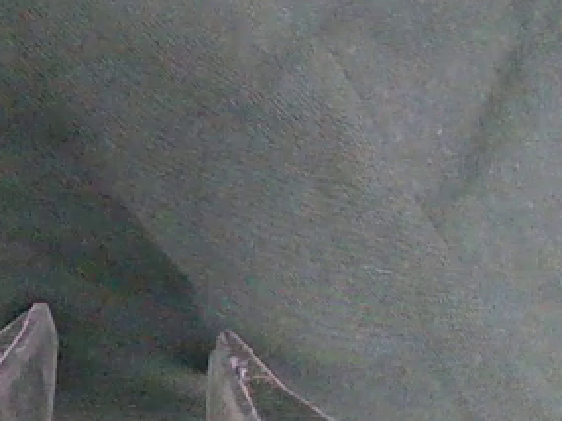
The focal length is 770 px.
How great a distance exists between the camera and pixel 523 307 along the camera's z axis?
0.170 metres

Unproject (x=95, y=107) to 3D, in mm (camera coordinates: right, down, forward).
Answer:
(-31, -17, 126)

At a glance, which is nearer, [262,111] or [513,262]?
[262,111]

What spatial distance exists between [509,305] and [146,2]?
3.86 inches

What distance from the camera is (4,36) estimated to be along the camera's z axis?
114mm

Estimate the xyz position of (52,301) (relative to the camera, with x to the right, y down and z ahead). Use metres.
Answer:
(-0.044, 0.017, 0.142)

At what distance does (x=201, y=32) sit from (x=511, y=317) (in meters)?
0.090

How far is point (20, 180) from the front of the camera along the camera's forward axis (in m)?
0.127

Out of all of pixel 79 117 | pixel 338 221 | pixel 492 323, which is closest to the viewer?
pixel 79 117

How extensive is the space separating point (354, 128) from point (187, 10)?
38 millimetres

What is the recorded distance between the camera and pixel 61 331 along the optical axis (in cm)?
14.6

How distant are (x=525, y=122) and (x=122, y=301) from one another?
0.279 feet

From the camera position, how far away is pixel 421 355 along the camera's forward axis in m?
0.163

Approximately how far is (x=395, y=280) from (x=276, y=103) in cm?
4.4

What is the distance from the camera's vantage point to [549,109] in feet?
0.524

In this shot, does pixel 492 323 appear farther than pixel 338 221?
Yes

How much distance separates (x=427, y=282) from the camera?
6.22 inches

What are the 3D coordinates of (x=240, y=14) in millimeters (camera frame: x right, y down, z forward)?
(-7, -32, 130)

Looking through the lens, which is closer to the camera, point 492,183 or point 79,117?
point 79,117

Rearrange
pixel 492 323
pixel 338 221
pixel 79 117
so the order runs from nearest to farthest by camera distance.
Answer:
pixel 79 117, pixel 338 221, pixel 492 323

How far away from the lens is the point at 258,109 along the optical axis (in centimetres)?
13.6

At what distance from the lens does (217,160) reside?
0.447ft

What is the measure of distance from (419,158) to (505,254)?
3.0 cm
